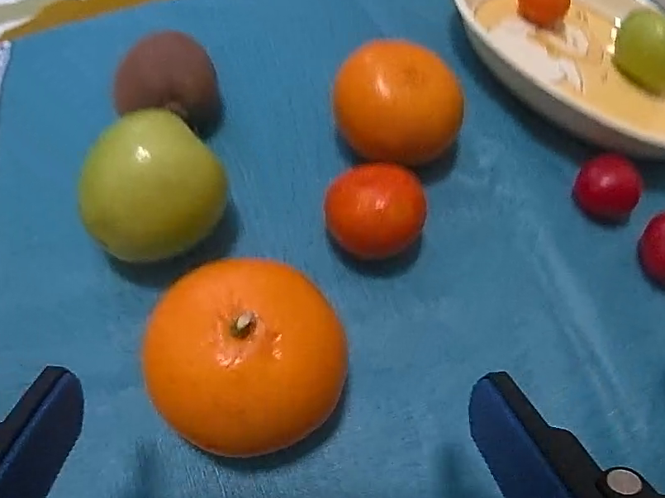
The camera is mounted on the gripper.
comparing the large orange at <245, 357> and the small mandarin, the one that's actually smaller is the small mandarin.
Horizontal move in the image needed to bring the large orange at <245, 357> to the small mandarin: right.
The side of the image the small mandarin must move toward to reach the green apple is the left.
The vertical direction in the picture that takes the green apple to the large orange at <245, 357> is down.
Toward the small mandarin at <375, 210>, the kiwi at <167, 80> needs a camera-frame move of 8.2 centimetres to the right, 5.8 centimetres down and 3.4 centimetres back.
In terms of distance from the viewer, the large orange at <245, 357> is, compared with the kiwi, closer.
